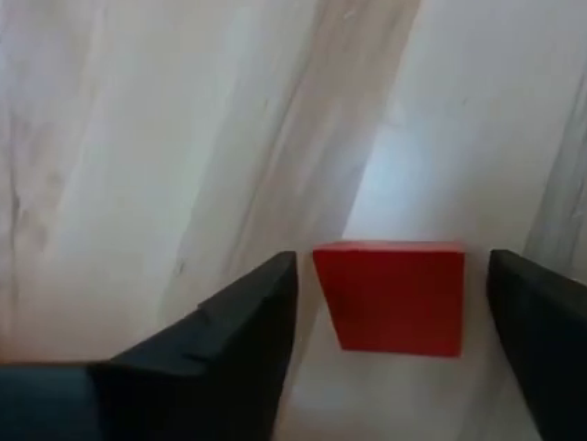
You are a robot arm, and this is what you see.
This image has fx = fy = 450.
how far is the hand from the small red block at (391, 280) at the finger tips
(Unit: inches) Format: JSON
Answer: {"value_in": 0.2}
